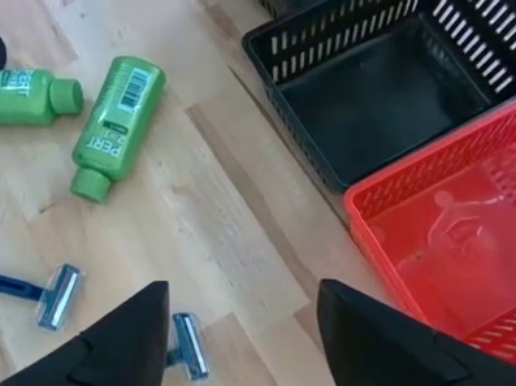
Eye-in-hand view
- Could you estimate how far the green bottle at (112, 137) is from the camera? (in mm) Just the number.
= 266
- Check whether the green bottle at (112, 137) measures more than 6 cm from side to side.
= Nope.
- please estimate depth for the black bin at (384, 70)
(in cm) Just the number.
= 29.0
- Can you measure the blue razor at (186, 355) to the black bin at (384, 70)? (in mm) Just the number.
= 230
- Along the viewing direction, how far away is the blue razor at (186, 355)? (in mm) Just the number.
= 245
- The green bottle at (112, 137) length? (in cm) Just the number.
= 9.8
